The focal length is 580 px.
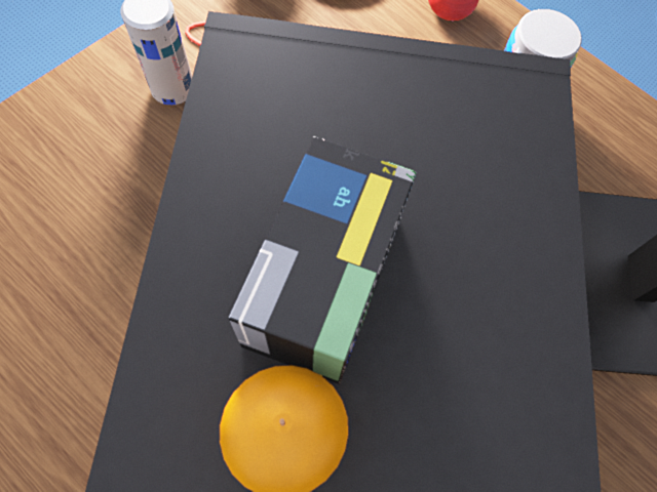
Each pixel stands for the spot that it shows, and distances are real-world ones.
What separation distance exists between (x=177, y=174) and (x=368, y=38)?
20.0cm

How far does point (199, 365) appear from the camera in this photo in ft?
1.235

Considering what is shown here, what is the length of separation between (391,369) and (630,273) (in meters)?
0.408

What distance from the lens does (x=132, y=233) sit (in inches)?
25.75

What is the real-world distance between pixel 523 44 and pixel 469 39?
0.574 feet

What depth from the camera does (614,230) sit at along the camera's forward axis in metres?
0.667

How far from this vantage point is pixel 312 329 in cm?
31.5

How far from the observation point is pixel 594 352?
607mm

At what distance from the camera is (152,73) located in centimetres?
66.6

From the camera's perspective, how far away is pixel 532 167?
445 mm

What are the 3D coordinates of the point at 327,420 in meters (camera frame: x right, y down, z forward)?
(0.000, 0.094, 0.308)

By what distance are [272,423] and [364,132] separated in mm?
244

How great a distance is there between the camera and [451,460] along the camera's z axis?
1.173 ft

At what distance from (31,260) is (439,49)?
18.75 inches

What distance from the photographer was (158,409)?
1.197 feet

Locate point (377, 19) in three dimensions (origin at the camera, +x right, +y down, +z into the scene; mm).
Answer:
(68, -313, 793)

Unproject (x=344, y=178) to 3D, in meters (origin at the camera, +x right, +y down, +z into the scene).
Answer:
(0.010, -0.041, 0.353)
